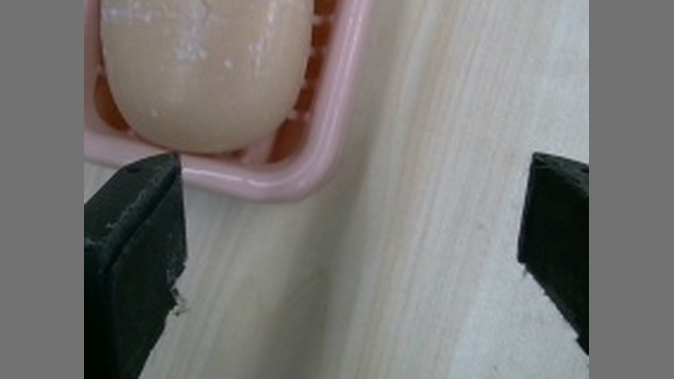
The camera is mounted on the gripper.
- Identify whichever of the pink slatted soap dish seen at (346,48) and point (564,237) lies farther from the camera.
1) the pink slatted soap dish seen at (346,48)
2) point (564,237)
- 1) the pink slatted soap dish seen at (346,48)
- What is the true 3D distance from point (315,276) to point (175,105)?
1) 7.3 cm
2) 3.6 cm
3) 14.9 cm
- 1) 7.3 cm
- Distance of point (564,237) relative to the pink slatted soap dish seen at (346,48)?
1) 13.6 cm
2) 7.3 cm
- 2) 7.3 cm
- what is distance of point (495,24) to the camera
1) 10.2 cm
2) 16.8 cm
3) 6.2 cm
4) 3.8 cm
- 2) 16.8 cm
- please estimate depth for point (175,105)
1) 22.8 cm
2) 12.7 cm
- 2) 12.7 cm
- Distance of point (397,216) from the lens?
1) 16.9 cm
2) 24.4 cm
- 1) 16.9 cm
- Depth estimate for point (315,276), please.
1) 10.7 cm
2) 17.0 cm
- 2) 17.0 cm
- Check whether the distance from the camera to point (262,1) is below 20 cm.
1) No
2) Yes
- 2) Yes
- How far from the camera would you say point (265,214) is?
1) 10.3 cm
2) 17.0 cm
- 2) 17.0 cm
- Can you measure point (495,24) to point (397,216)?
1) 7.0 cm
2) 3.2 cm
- 1) 7.0 cm
